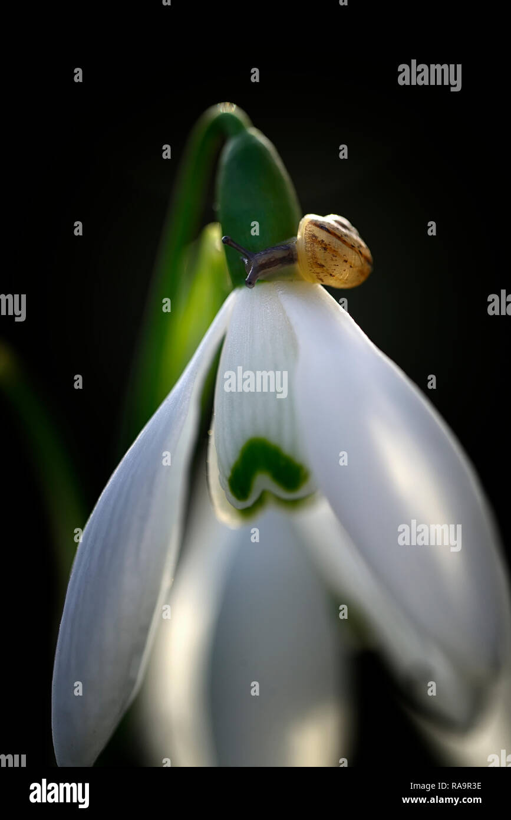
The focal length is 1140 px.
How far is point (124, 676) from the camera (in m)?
0.056
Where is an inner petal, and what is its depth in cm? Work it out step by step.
Pixel: (259, 405)
Opposite edges: (257, 285), (259, 497)
Apparent span = √((259 − 257)² + (497 − 285)²) = 212 px
True span ≈ 1.1 cm
Distance = focal length × true span / apparent span = 1140 × 1.1 / 212 = 5.9 cm
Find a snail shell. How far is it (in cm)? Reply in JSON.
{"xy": [332, 252], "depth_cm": 6.3}
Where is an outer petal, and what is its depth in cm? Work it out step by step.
Pixel: (124, 570)
Opposite edges: (65, 763), (233, 294)
Apparent span = √((233 − 65)² + (763 − 294)²) = 498 px
True span ≈ 2.5 cm
Distance = focal length × true span / apparent span = 1140 × 2.5 / 498 = 5.7 cm
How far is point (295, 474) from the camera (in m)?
0.063
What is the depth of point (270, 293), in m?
0.063
